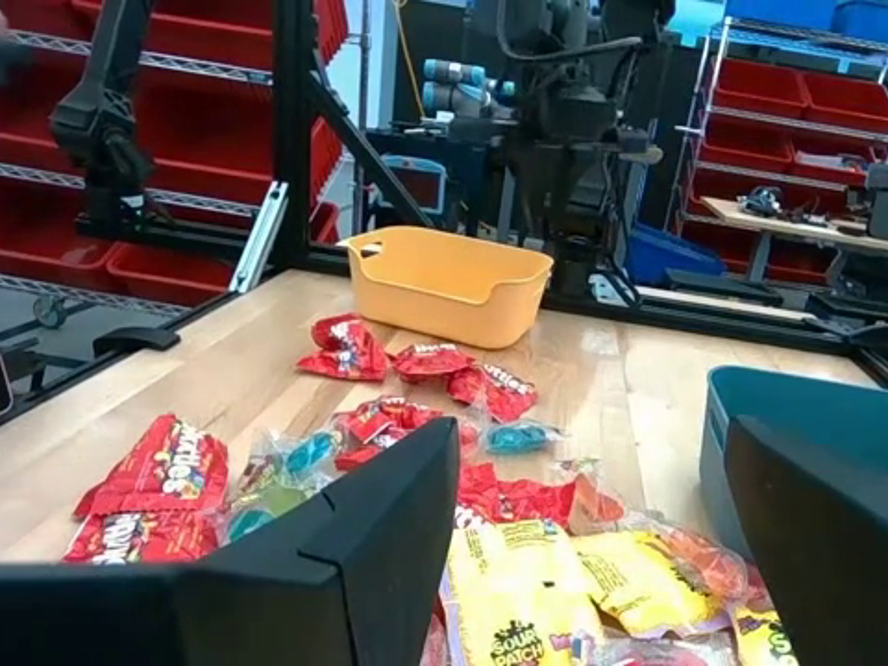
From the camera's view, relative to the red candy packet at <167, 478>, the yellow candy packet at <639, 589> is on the right.
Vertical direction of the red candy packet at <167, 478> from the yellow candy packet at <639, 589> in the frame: up
